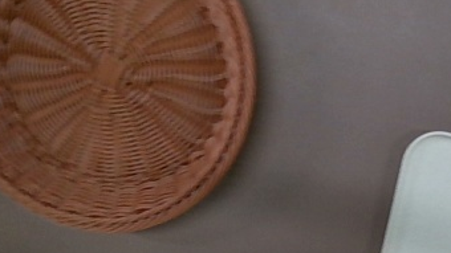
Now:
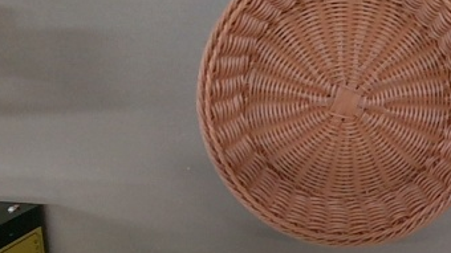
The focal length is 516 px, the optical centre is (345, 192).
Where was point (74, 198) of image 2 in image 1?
out of view
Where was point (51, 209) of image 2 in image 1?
out of view
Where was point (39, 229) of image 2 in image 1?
out of view
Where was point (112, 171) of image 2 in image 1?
out of view
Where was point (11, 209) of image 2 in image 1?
out of view
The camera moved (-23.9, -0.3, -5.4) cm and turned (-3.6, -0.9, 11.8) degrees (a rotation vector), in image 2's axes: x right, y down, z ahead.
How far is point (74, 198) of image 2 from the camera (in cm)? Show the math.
In image 1: out of view, so can't triangulate
Estimated depth ≈ 59.1 cm
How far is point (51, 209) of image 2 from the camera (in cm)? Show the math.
In image 1: out of view, so can't triangulate
Estimated depth ≈ 59.5 cm
